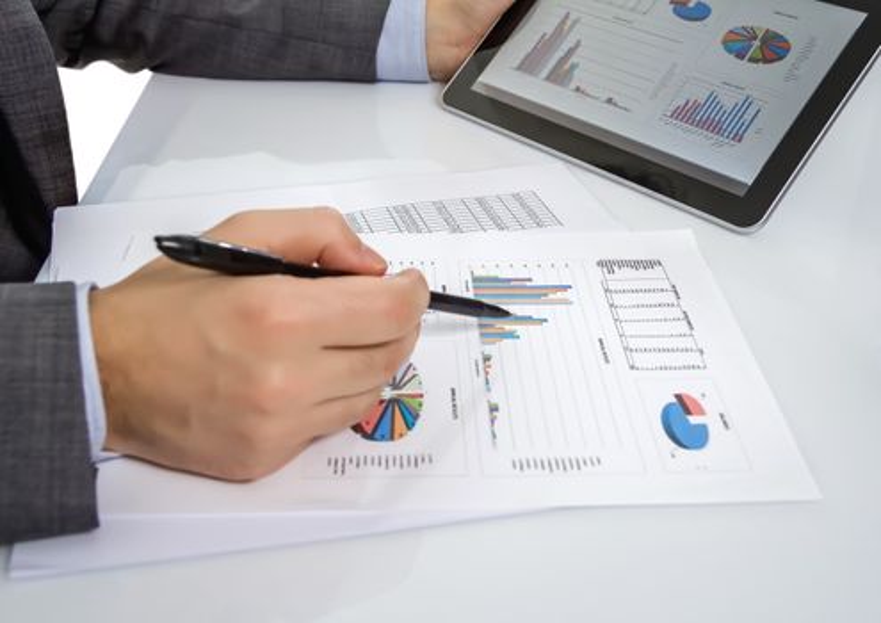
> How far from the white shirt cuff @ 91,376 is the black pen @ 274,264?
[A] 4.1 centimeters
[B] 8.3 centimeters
[B]
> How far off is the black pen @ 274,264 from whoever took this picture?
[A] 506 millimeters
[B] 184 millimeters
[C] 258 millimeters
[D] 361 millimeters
[A]
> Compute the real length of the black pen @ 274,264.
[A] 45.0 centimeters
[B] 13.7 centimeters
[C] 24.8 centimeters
[B]
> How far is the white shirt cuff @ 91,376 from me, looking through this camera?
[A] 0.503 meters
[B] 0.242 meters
[A]
